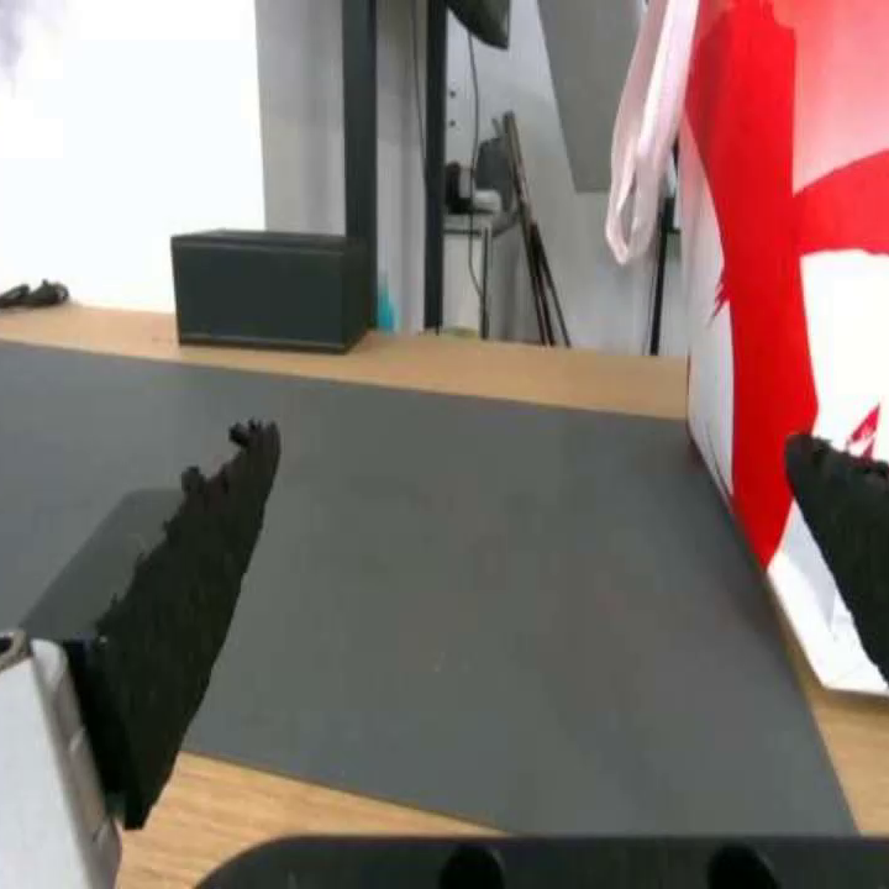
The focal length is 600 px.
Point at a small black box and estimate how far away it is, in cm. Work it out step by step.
Pixel: (250, 288)
Opposite edges: (174, 285), (371, 296)
Size in the image = sqrt((371 - 174)**2 + (296 - 285)**2) = 197 px
Physical size ~ 22.3 cm
Distance from the camera = focal length * physical size / size in the image = 600 * 22.3 / 197 = 67.9 cm
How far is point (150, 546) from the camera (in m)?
0.083
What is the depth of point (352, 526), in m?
0.362
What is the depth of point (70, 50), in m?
0.796
